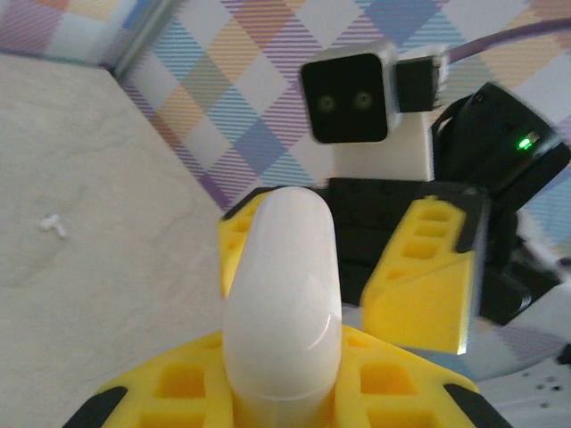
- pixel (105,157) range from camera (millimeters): 553
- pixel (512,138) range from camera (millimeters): 200
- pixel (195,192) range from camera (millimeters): 680
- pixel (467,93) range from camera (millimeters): 588
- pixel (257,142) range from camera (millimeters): 729
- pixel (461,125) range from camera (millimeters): 217
